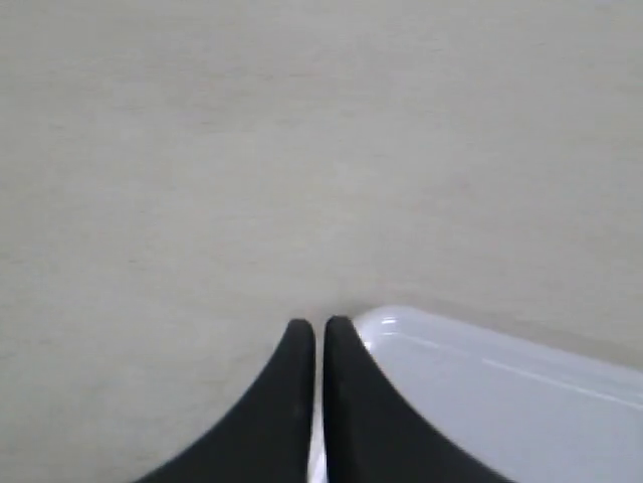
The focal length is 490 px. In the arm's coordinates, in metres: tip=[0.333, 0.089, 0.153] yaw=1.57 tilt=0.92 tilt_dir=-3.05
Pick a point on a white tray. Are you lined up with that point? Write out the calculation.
White tray: pixel (546, 415)
Where the gripper would land if lowered vertically: (346, 447)
Gap right in the image ≈ 0.104 m
Gap up in the image ≈ 0.016 m
Image right, in the arm's axes = (cos(yaw), sin(yaw)) = (cos(1.57), sin(1.57)) = (0.001, 1.000)
Image up, in the arm's axes = (-sin(yaw), cos(yaw)) = (-1.000, 0.001)
Move = gap right × image right + gap up × image up = 0.104 × (0.001, 1.000) + 0.016 × (-1.000, 0.001) = (-0.016, 0.104) m
New position = tip + move = (0.333, 0.089) + (-0.016, 0.104) = (0.317, 0.193) m
Distance to move = √((-0.016)² + 0.104²) = 0.105 m
Lined up (within 0.02 m)? 0.105 ≥ 0.02, so no
